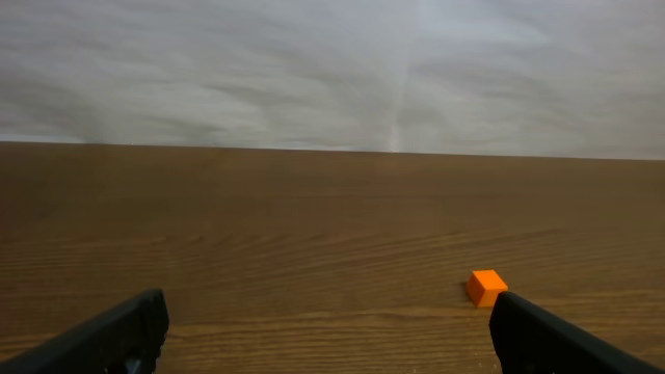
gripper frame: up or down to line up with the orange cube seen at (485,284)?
Move the gripper down.
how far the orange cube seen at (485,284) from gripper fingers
Looks like 0.295 m.
